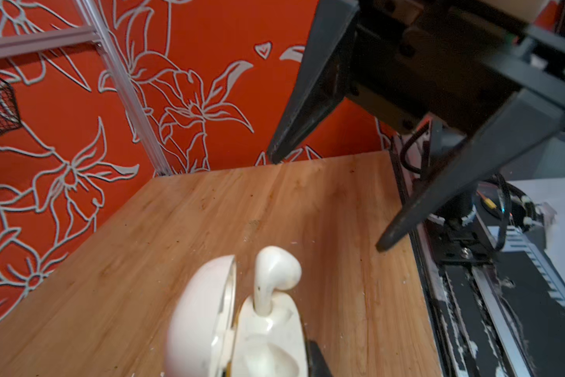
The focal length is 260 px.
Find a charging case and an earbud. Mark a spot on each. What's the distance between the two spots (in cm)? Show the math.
Charging case: at (256, 348), depth ≈ 7.2 cm
Earbud: at (272, 259), depth ≈ 9.1 cm
Offset in the image plane ≈ 2.0 cm
Depth offset = 9.1 - 7.2 = 1.9 cm
Total distance = sqrt(offset in the image plane^2 + depth offset^2) = sqrt(2.0^2 + 1.9^2) = 2.8 cm
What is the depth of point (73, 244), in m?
0.639
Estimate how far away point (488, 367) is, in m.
0.251
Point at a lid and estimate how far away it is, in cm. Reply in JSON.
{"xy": [199, 334], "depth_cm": 6.8}
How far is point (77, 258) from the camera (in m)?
0.583
